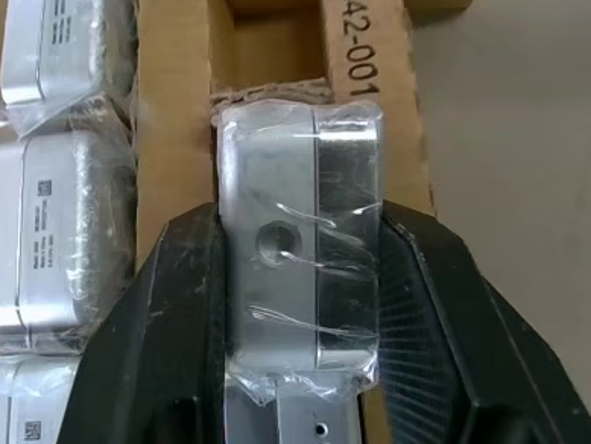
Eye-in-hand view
1. From where this photo was taken, how far away is the surface at <234, 370> in cm?
About 9.4cm.
2. what is distance of the surface at <18, 69> to the camera
In cm, please.
About 12.0cm.
3. Work out whether the surface at <272, 160> or the surface at <76, 198> is the more distant one.
The surface at <76, 198>.
4. Identify the one closer to the camera: the surface at <444, 11> or the surface at <344, 184>.
The surface at <344, 184>.
5. In this photo, does the surface at <255, 19> lie less than 8cm from the point the shot was taken from?
No.
6. Next, the distance between the surface at <234, 370> and the surface at <272, 160>. In cm, please.
About 3.3cm.
